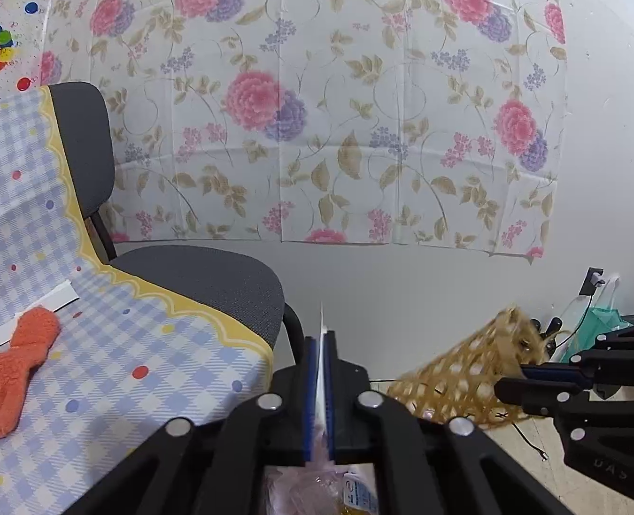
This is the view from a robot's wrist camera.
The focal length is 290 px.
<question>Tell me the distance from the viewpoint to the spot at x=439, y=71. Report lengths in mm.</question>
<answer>Measured from the camera, the spot at x=439, y=71 is 402 mm away.</answer>
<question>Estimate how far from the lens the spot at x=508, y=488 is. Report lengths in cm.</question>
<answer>The distance between the lens and the spot at x=508, y=488 is 4 cm.</answer>
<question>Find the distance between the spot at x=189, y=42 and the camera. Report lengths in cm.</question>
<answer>From the lens, the spot at x=189, y=42 is about 39 cm away.</answer>
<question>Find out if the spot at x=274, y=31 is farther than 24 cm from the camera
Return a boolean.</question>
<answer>True</answer>
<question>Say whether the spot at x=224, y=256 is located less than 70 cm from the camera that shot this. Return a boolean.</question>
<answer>True</answer>
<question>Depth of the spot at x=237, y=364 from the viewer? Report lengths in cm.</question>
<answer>The z-distance from the camera to the spot at x=237, y=364 is 22 cm.</answer>
